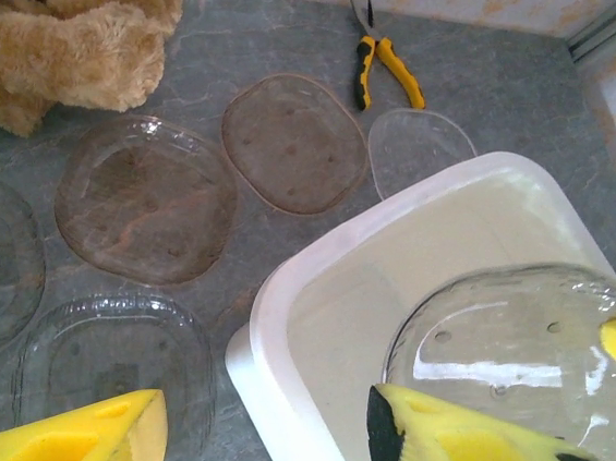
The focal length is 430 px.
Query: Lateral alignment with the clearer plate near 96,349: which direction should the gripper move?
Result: Left
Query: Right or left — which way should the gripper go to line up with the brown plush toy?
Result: Left
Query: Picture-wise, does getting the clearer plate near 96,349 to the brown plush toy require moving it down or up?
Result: Up
